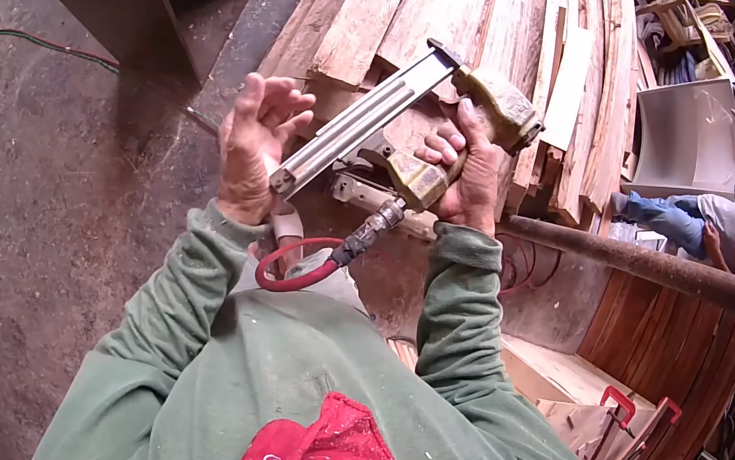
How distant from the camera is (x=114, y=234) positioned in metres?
1.10

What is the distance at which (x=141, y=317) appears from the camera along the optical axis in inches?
10.87

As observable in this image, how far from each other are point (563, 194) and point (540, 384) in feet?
2.24

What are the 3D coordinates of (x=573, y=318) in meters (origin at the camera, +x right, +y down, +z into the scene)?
(1.291, 0.541, 1.840)

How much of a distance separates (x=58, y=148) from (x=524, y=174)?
1752mm

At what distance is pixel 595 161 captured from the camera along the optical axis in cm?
113.7

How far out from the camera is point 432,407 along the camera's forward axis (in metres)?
0.25

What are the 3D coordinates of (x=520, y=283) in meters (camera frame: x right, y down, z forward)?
(0.781, 0.270, 1.641)

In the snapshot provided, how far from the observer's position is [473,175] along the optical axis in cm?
34.3

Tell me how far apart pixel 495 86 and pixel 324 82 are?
653 mm

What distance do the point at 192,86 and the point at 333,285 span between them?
3.192ft

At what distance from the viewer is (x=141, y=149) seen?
3.550ft

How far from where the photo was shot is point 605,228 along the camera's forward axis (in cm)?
148.2

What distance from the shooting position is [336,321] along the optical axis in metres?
0.42

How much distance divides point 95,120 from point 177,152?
1.271 feet

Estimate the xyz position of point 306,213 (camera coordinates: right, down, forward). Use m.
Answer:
(-0.234, -0.063, 1.339)

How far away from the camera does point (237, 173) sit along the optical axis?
0.30 meters

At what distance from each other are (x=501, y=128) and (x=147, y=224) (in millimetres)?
1256
